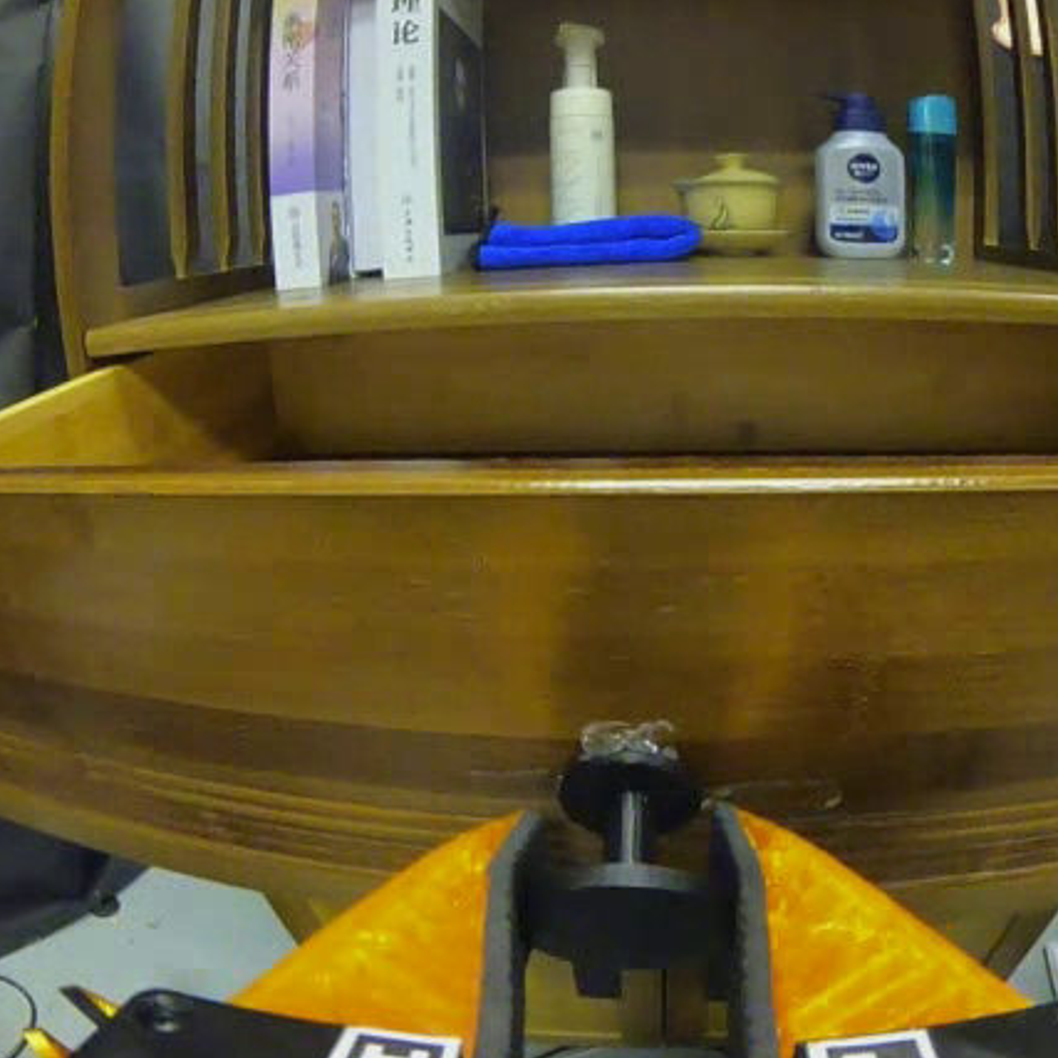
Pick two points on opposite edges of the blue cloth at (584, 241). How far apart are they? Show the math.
True span ≈ 13.7 cm
Endpoints: (475, 248), (701, 235)
Span in the image = √((701 − 475)² + (248 − 235)²) = 226 px
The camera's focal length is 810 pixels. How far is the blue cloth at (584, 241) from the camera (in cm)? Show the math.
Depth = focal length × true span ÷ span in the image = 810 × 13.7 ÷ 226 = 49.1 cm
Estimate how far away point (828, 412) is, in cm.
44.4
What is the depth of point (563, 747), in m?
0.15
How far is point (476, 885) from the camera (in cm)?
11.0
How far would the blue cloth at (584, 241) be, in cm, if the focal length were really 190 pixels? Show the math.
Depth = focal length × true span ÷ span in the image = 190 × 13.7 ÷ 226 = 11.5 cm
